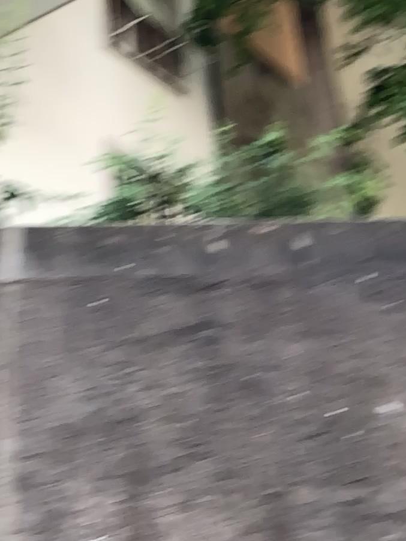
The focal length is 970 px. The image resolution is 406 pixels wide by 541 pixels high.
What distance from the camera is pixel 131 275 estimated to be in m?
2.31

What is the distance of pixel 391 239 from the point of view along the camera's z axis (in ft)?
8.02

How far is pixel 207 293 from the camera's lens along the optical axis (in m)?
2.33

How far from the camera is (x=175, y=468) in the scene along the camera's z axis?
2.16 m

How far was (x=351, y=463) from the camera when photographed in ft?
7.29

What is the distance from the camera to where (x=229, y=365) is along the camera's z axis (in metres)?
2.28

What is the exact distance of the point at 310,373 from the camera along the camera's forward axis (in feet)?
7.53

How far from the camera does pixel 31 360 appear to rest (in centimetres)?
221
